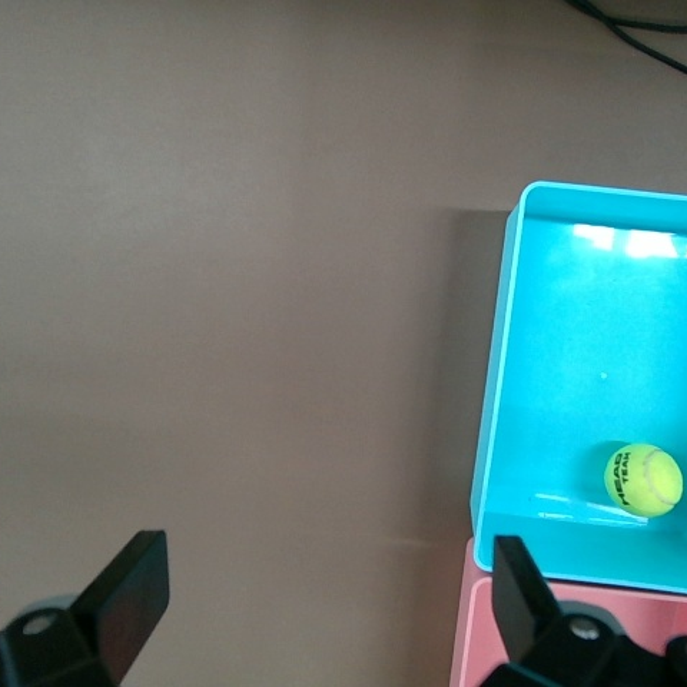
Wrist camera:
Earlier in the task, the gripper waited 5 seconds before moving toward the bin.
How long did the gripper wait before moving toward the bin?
The gripper waited 5 seconds.
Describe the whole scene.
A bright blue plastic bin with a yellow-green tennis ball inside sits on the right, overlapping a pink container below it. The rest of the view is mostly a plain greyish-brown surface, with black cables in the top right corner. Two black gripper fingers reach in from the bottom edge.
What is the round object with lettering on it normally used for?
It is normally hit back and forth with rackets in a game of tennis.
What horizontal-and-vertical displacement aligns the gripper with the blue bin @ (x=494, y=371)? (Unit: cm)
11.4cm to the right, then 0.5cm up
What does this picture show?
It shows a robot gripper's view of a tennis ball in a blue bin, next to a pink container on a plain surface.
